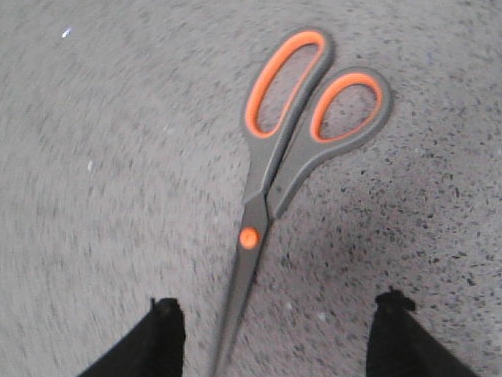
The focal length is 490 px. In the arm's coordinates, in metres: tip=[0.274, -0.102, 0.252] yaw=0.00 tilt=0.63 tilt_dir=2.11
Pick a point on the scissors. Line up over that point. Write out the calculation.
Scissors: at (278, 172)
Spot straight below the gripper: (366, 310)
Offset right in the picture ≈ -0.047 m
Offset up in the picture ≈ 0.072 m
Picture right, in the arm's axes = (cos(yaw), sin(yaw)) = (cos(0.00), sin(0.00)) = (1.000, 0.000)
Picture up, in the arm's axes = (-sin(yaw), cos(yaw)) = (0.000, 1.000)
Move = offset right · picture right + offset up · picture up = -0.047 · (1.000, 0.000) + 0.072 · (0.000, 1.000) = (-0.047, 0.072) m
Target = tip + move = (0.274, -0.102) + (-0.047, 0.072) = (0.227, -0.030) m
Length of the move = √((-0.047)² + 0.072²) = 0.086 m
Already lined up (within 0.02 m)? 0.086 ≥ 0.02, so no
